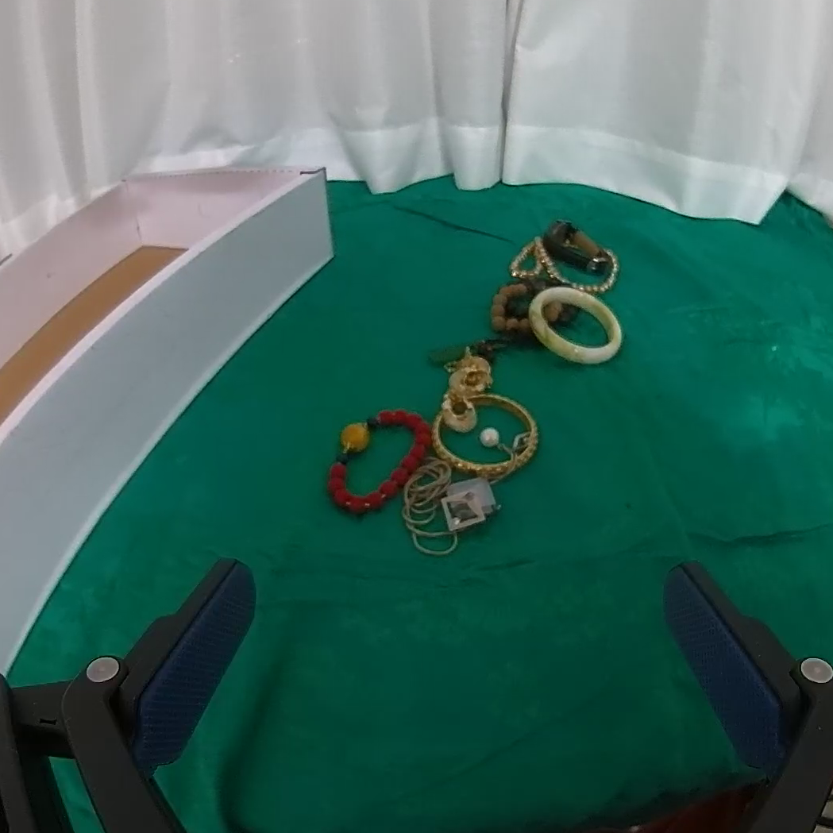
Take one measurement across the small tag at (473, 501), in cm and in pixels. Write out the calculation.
True size ≈ 2.9 cm
Edge pixels: (444, 511), (493, 495)
Apparent size = √((493 - 444)² + (511 - 495)²) = 52 px
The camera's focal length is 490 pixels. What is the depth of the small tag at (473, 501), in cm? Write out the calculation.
Distance = focal length × true size / apparent size = 490 × 2.9 / 52 = 27.3 cm
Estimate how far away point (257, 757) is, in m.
0.178
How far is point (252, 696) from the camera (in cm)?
19.7
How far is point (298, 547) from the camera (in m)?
0.253
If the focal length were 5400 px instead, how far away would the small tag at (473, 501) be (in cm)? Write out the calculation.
Distance = focal length × true size / apparent size = 5400 × 2.9 / 52 = 301.2 cm
